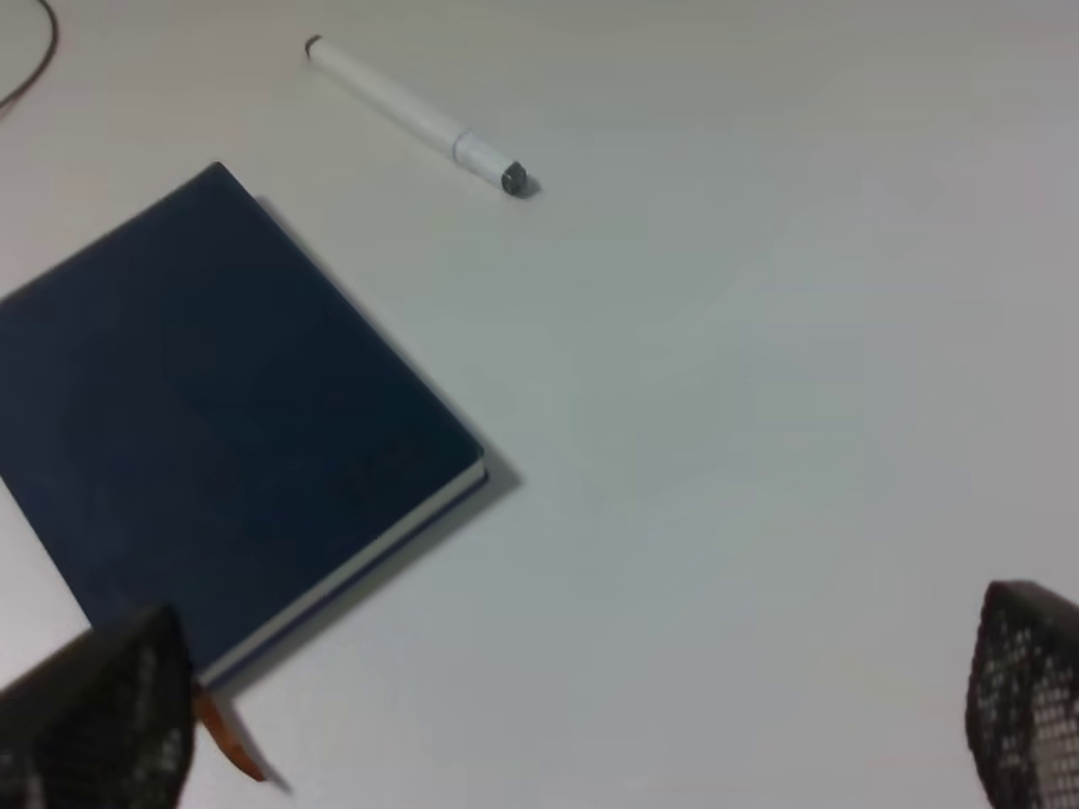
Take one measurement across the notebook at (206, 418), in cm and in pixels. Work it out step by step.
True span ≈ 16.0 cm
Endpoints: (44, 546), (352, 305)
Span in the image = √((352 - 44)² + (546 - 305)²) = 391 px
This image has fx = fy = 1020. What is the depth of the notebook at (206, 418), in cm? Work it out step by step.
Distance from the camera = focal length · true span / span in the image = 1020 · 16.0 / 391 = 41.7 cm
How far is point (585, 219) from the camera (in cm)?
51.0
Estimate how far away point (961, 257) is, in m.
0.48
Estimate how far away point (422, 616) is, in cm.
40.9
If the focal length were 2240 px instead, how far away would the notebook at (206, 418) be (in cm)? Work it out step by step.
Distance from the camera = focal length · true span / span in the image = 2240 · 16.0 / 391 = 91.7 cm
